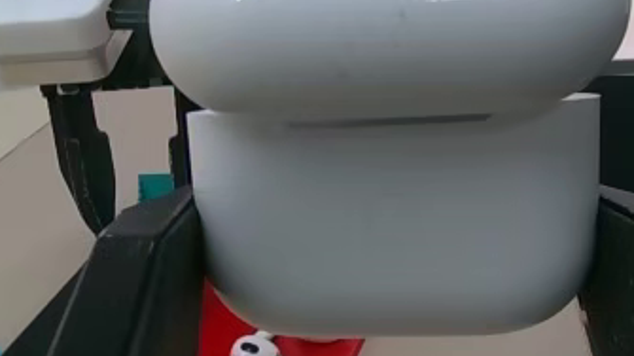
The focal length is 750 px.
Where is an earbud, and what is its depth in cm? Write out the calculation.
Location: (254, 353)
Edges: (232, 348), (279, 353)
Span in pixels = sqrt((279 - 232)**2 + (353 - 348)**2) = 47 px
True span ~ 1.6 cm
Distance from the camera = focal length * true span / span in pixels = 750 * 1.6 / 47 = 25.5 cm
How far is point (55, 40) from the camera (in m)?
0.231
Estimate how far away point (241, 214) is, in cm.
8.9
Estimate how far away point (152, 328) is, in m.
0.070
